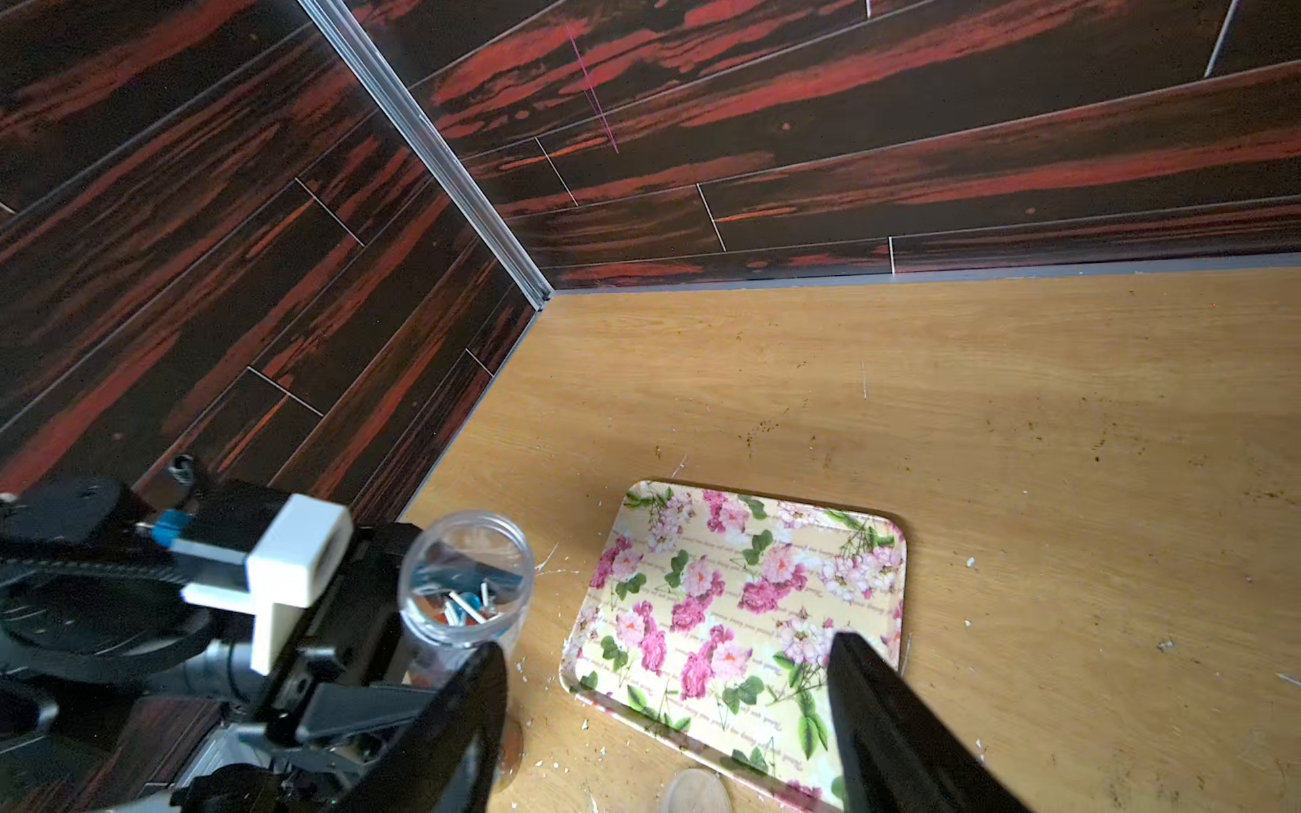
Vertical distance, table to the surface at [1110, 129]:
123 mm
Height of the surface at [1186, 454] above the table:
0 mm
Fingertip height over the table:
329 mm
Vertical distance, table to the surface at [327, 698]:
275 mm
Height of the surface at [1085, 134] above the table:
123 mm
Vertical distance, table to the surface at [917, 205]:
77 mm
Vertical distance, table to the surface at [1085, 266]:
0 mm
